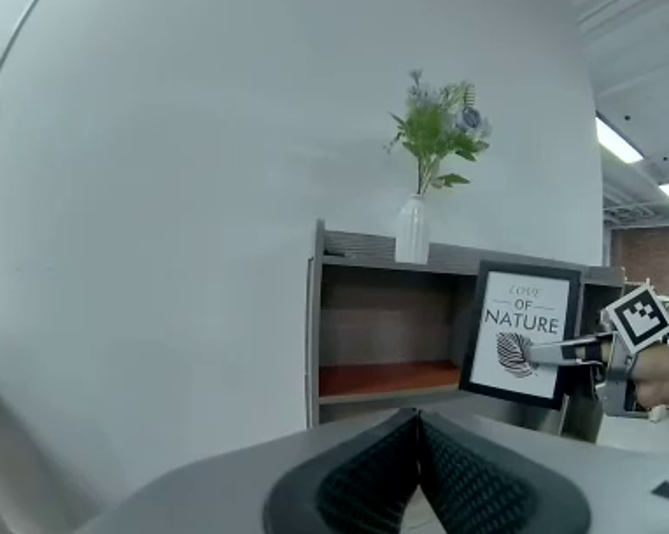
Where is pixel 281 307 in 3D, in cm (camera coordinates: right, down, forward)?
(-10.0, 7.4, 50.5)

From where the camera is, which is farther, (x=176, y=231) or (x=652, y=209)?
(x=652, y=209)

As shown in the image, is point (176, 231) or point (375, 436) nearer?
point (375, 436)

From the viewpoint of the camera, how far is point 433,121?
36.8cm

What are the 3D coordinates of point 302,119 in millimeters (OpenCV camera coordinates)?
(-76, -291, 512)

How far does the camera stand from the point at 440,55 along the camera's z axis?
543mm

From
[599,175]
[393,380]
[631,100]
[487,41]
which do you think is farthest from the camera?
[631,100]

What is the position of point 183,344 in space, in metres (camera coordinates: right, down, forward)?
(-0.291, 0.138, 0.489)

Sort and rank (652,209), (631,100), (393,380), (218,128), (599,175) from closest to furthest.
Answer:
(393,380)
(218,128)
(599,175)
(631,100)
(652,209)

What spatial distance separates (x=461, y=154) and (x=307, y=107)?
1.079 feet

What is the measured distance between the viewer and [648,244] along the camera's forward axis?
2321mm

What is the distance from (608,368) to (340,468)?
32.4cm

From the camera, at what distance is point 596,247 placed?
61.9 cm

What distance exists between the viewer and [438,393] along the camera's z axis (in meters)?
0.529

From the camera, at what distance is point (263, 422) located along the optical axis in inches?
19.68

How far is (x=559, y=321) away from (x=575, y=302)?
0.118 feet

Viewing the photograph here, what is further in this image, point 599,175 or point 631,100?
point 631,100

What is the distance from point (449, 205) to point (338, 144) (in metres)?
0.271

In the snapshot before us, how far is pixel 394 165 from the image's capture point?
0.531 m

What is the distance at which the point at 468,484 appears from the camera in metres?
0.061

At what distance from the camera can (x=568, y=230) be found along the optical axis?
0.596m

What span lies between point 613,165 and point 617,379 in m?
3.696

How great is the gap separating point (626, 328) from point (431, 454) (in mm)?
291
